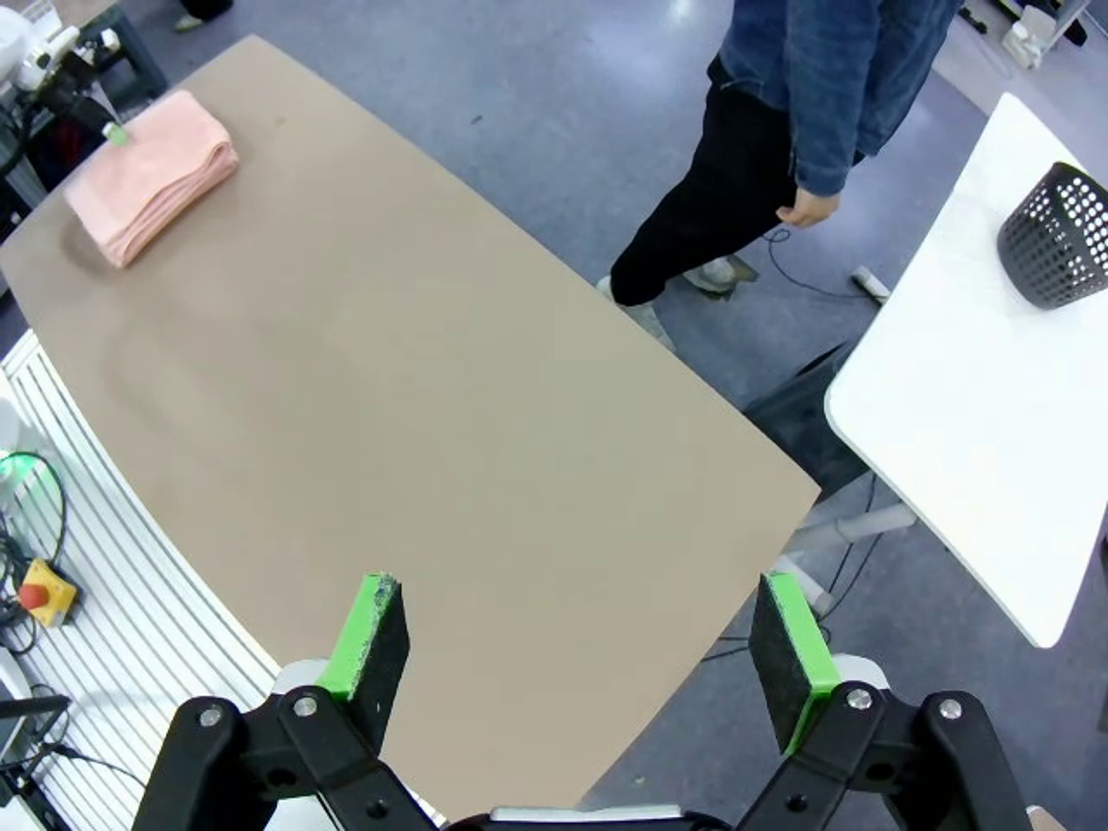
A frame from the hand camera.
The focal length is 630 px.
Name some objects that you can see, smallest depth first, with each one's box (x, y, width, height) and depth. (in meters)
- pink folded towel: [64, 90, 175, 177], 0.706 m
- black perforated basket: [997, 163, 111, 145], 0.784 m
- dark gray trash bin: [743, 341, 126, 159], 1.517 m

